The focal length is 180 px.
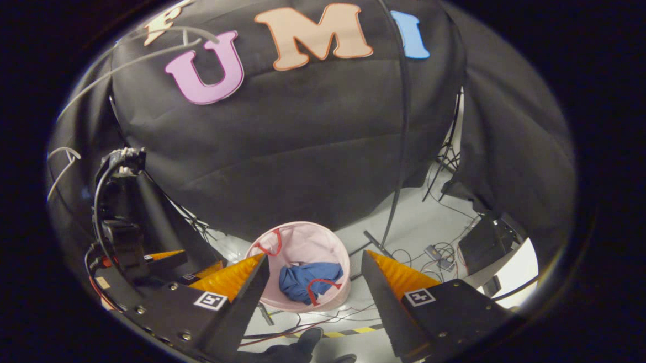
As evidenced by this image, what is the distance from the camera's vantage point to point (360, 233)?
44.48 inches

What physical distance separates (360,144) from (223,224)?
2.831ft

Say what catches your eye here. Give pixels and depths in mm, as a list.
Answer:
- red handle [323, 286]: 679 mm
- hamper [303, 241]: 778 mm

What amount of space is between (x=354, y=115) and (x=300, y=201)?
20.88 inches

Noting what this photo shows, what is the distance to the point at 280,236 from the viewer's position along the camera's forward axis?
0.717 meters

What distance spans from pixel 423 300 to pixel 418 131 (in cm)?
91.2

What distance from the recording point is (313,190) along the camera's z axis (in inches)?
33.27

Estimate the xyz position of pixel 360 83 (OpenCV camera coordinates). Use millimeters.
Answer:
(140, -397, 534)

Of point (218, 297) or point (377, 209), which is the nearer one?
point (218, 297)

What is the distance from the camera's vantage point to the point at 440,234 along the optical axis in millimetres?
966

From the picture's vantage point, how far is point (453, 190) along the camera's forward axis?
1.137 meters

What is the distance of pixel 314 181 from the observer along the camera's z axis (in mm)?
806

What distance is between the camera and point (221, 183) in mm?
677

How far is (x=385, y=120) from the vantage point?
0.662 metres

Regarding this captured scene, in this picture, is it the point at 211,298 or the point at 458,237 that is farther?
the point at 458,237

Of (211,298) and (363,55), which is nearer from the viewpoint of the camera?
(211,298)

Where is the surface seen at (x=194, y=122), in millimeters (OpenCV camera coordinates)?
(-447, -240, 470)

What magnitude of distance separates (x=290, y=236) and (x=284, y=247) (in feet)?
0.263
